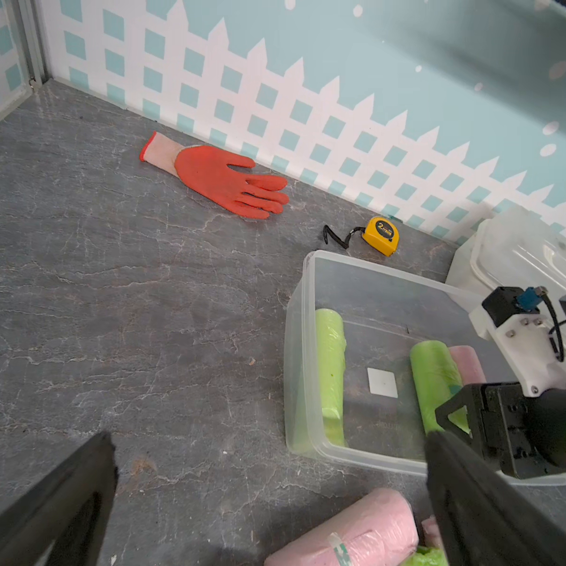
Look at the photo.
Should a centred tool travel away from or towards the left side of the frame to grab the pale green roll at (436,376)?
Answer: Away from.
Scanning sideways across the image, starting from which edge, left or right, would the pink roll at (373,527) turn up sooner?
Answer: Right.
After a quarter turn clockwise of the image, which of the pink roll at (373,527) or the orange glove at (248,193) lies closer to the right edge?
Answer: The orange glove.
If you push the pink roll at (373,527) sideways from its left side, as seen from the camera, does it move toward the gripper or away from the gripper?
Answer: Away from the gripper.
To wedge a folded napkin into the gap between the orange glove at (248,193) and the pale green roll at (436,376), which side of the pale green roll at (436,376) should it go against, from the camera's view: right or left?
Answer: Left.
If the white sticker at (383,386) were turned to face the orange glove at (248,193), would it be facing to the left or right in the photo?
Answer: Left.
